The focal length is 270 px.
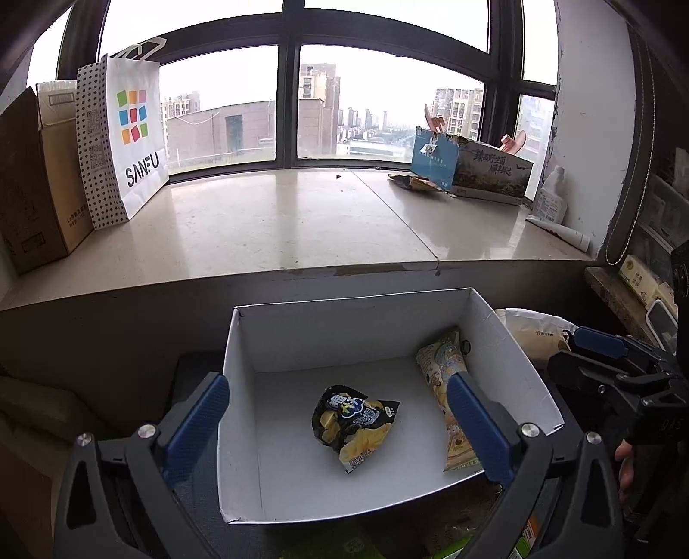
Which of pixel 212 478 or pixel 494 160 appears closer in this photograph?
pixel 212 478

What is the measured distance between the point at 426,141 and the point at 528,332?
0.606 metres

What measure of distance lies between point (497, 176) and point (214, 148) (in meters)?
0.826

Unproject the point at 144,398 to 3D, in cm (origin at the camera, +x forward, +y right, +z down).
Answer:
(38.2, -38.0, 19.6)

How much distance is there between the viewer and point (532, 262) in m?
0.380

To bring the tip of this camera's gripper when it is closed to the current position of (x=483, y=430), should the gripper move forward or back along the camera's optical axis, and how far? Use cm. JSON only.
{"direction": "back", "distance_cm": 5.8}

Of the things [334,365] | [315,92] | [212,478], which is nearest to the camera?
[212,478]

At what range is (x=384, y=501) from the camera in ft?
0.688

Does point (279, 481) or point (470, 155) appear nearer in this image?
point (279, 481)

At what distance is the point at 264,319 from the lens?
270mm

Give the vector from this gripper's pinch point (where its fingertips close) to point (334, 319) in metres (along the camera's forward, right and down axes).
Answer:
(0.157, -0.005, -0.012)

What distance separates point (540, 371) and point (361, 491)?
0.288m

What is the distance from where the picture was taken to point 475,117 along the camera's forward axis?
2.324 ft

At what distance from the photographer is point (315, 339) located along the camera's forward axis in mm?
300

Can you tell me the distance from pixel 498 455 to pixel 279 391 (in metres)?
0.285

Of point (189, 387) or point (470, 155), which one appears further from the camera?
point (470, 155)

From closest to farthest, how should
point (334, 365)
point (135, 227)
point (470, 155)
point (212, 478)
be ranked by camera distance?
point (212, 478), point (334, 365), point (135, 227), point (470, 155)

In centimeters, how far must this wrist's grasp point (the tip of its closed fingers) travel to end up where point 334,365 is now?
21.8

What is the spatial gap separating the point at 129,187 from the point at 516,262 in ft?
2.576

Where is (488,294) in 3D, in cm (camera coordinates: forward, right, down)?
(39.7, 25.1, -0.6)

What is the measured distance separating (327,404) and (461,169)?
614 millimetres

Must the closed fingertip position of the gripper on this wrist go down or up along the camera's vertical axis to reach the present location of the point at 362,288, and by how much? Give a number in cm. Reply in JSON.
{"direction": "up", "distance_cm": 4.7}

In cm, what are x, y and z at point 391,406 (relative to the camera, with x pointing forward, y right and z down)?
(27.9, 5.8, 12.3)

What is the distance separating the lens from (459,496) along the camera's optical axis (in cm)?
19.8

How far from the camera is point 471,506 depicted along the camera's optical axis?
18.8cm

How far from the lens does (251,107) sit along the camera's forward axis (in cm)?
59.1

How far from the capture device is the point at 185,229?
37.5cm
